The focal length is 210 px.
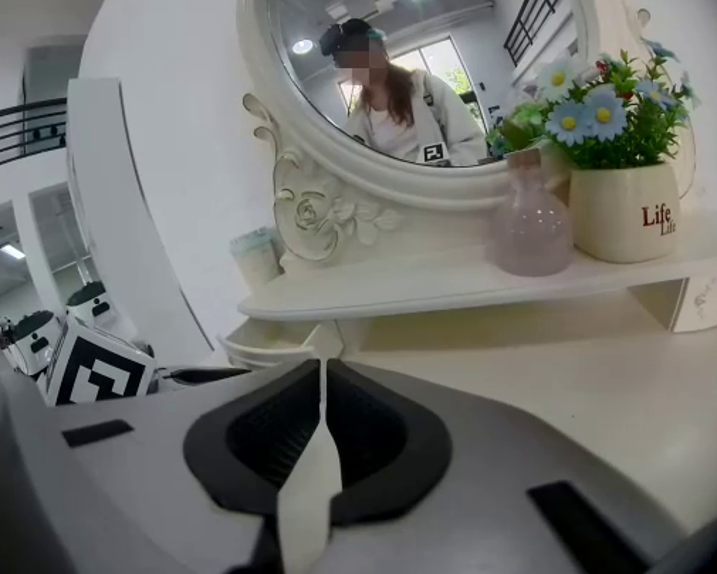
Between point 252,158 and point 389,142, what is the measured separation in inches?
10.65

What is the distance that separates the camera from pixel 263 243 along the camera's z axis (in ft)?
1.213

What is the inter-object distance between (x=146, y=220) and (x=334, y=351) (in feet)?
3.102

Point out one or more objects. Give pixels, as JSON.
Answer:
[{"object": "white flower pot", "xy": [624, 206]}, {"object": "pink vase", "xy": [531, 229]}]

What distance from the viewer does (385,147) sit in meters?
0.241

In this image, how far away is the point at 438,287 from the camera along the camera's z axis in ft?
0.682

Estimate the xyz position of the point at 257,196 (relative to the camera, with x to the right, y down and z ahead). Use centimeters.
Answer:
(-20.0, -18.0, 37.5)

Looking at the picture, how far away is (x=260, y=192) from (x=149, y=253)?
693 millimetres

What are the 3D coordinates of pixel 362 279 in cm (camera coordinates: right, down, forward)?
(0.6, -1.0, 27.7)

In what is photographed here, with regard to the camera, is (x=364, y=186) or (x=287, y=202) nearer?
(x=364, y=186)

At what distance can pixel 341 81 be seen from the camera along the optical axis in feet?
0.709

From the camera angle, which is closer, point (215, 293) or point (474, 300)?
point (474, 300)

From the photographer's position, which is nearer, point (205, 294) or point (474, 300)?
point (474, 300)

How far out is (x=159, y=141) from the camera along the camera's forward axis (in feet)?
1.322

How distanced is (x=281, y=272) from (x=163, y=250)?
704mm

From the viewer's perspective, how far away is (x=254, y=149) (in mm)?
322

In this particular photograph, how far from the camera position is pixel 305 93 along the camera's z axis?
0.748 feet

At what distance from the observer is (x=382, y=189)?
25.3cm
